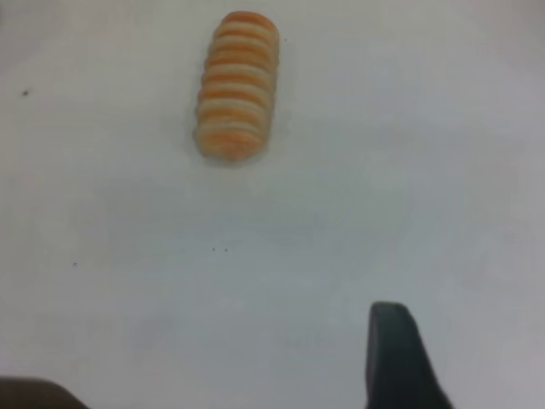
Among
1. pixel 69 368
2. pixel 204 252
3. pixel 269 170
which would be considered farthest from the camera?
pixel 269 170

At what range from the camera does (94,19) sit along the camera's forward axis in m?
0.55

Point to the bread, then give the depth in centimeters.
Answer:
[237,85], 46.1 centimeters

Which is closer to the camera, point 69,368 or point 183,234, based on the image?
point 69,368

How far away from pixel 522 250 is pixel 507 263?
0.69 inches

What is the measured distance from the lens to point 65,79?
0.51 meters

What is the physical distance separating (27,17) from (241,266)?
1.084 ft

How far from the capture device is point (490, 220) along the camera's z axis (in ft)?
1.52

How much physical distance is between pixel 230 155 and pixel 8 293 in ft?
0.66

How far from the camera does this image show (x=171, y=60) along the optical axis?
52.7cm

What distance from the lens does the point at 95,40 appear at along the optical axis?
1.752ft

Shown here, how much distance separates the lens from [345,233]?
45.5 cm

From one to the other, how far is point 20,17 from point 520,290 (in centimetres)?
51.3

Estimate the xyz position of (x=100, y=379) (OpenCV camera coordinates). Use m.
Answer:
(-0.123, 0.125, 0.402)

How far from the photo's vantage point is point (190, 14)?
55.2 centimetres

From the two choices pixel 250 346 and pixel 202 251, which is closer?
pixel 250 346

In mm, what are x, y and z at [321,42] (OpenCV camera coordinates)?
(47, -156, 540)

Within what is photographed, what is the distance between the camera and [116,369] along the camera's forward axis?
15.94 inches
